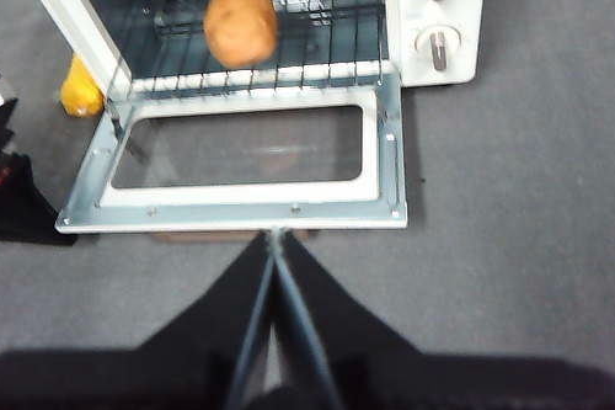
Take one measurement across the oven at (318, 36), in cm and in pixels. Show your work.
Physical size ≈ 35.4 cm
Edge pixels: (67, 39), (478, 35)
Size in the image = √((478 - 67)² + (39 - 35)²) = 411 px
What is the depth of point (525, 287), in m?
0.41
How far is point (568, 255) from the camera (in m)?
0.42
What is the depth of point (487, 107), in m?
0.52
